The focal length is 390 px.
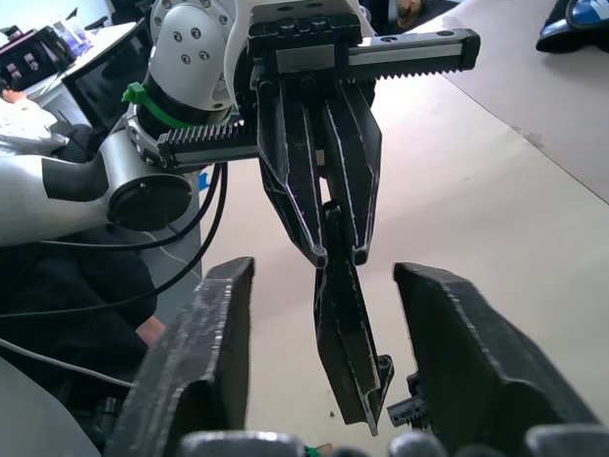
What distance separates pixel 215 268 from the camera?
8.4 cm

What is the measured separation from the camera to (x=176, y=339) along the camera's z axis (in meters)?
0.064

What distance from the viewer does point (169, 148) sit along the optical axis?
5.43 inches

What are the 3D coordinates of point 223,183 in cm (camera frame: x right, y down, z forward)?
(-7.3, -4.1, 34.8)

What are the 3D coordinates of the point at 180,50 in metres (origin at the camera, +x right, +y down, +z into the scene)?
(-0.069, -0.099, 0.212)

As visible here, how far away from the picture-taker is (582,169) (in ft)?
1.149

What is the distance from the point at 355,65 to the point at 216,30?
11.3 centimetres

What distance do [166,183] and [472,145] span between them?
1.076 feet

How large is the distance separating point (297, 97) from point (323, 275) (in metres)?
0.059

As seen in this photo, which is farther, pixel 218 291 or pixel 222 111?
pixel 222 111

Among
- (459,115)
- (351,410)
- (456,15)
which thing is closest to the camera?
(351,410)

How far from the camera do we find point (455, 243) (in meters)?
0.354

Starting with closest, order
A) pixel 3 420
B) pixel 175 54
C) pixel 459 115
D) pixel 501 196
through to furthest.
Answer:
pixel 175 54, pixel 3 420, pixel 501 196, pixel 459 115

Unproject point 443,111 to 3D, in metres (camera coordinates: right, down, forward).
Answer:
(0.174, -0.146, 0.481)

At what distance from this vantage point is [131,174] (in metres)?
0.261

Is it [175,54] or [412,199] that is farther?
[412,199]

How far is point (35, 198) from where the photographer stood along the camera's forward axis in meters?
0.281

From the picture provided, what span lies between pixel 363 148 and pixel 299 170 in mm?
20

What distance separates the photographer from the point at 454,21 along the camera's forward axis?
613 mm

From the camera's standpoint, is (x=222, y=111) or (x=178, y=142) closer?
(x=178, y=142)

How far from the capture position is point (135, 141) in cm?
26.1

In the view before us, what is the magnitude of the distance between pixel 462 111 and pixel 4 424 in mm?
527

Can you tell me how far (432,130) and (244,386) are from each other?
451 millimetres
